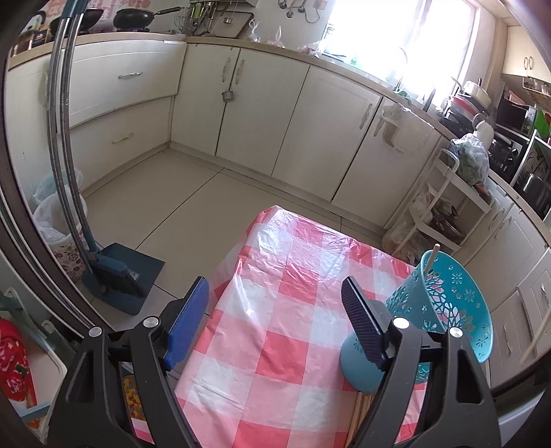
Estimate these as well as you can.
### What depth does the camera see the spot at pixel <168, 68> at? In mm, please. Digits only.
793

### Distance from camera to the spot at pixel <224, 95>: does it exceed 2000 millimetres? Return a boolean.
false

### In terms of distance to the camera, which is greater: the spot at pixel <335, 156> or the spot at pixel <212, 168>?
spot at pixel <212, 168>

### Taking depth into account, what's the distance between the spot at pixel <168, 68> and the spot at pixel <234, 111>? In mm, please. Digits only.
466

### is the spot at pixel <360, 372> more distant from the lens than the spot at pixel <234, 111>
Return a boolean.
false

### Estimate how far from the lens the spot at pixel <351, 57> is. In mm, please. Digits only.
1089

